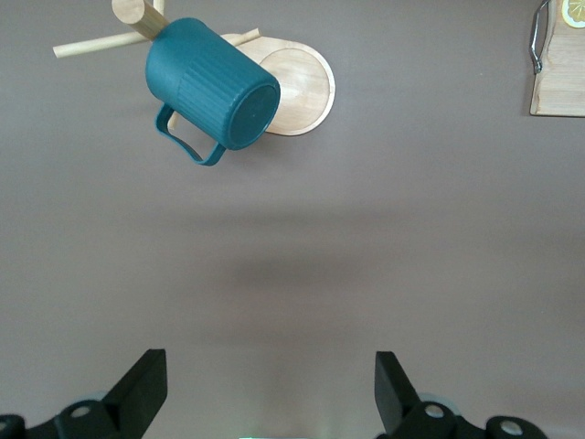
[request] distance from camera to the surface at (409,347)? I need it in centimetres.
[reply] 64.5 centimetres
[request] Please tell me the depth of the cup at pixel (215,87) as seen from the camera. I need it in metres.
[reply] 0.287 metres
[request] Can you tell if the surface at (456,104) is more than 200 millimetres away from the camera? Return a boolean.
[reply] true
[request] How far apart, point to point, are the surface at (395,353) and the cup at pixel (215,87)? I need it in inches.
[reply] 22.1 inches
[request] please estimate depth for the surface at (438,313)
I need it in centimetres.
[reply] 63.0 centimetres
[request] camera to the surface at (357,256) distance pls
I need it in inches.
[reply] 23.9 inches
